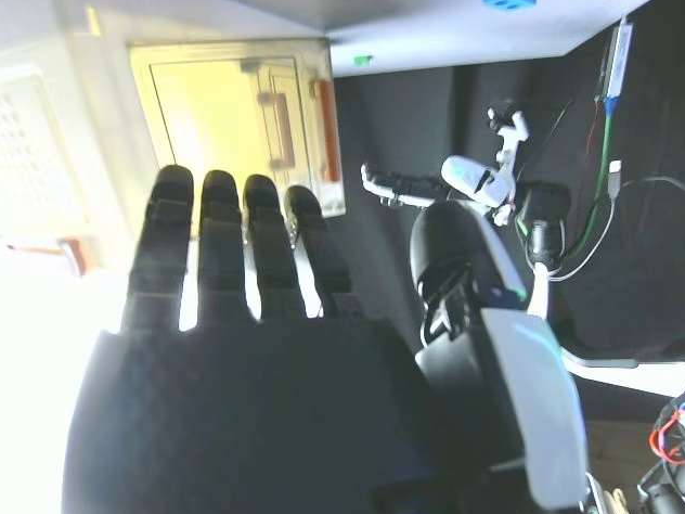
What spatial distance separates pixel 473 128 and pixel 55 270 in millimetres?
741

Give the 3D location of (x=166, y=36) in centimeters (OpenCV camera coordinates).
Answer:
(-8.8, -11.1, 17.3)

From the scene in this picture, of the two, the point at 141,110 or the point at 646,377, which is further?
the point at 646,377

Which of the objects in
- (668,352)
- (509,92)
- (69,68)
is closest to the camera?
(69,68)

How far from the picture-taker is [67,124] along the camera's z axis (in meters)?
0.15

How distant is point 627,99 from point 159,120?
869 mm

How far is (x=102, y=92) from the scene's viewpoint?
152 mm

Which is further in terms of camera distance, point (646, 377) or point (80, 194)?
point (646, 377)

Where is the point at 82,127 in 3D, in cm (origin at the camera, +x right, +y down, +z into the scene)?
(-11.6, -5.8, 15.2)

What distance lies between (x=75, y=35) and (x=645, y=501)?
551mm

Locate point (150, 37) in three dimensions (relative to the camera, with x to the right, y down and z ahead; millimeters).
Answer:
(-93, -106, 166)

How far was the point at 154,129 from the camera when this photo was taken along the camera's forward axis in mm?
172

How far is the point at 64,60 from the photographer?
0.14 meters

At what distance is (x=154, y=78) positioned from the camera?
0.17 metres

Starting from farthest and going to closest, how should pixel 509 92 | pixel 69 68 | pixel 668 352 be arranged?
pixel 509 92
pixel 668 352
pixel 69 68

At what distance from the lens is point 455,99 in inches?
27.93

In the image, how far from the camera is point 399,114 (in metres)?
0.75

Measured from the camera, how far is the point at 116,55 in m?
0.15

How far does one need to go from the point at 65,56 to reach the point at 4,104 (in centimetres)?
4.9

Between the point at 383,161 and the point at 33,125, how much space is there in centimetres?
70.5

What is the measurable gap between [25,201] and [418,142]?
710 mm

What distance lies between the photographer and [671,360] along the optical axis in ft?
1.28
